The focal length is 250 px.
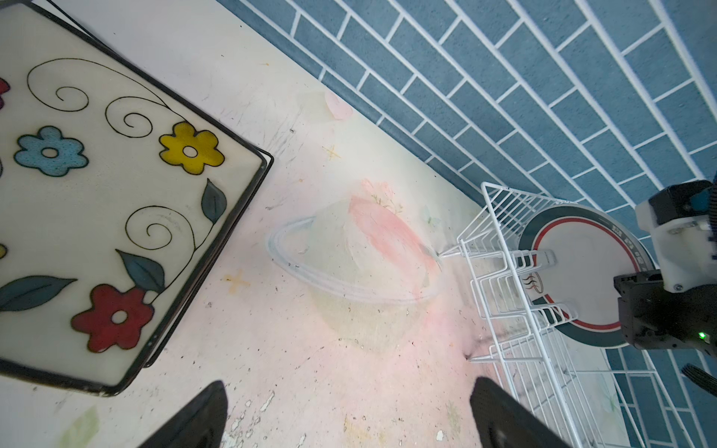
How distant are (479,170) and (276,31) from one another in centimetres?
42.7

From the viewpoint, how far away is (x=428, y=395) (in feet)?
1.02

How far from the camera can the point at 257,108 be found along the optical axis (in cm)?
32.8

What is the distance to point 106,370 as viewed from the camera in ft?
0.50

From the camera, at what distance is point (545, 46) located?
33.0 centimetres

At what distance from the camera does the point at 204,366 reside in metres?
0.21

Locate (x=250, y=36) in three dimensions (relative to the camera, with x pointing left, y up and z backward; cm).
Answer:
(14.2, 28.2, -36.4)

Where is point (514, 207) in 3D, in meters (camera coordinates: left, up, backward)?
(-0.351, 0.073, -0.530)

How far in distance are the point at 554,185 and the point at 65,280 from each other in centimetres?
67.5

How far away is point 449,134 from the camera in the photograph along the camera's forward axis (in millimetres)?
457

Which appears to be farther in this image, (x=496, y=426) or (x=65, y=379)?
(x=65, y=379)

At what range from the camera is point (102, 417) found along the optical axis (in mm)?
174

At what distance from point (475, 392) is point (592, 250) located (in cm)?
41.5

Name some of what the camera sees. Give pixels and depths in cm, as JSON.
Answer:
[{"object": "flowered square plate", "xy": [97, 194], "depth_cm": 18.5}, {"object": "round sunburst plate", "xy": [582, 271], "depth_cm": 37.8}]

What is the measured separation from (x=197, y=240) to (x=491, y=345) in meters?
0.43

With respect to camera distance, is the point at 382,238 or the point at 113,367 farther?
the point at 382,238

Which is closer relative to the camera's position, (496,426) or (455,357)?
(496,426)

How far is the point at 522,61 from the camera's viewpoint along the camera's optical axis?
1.140 feet
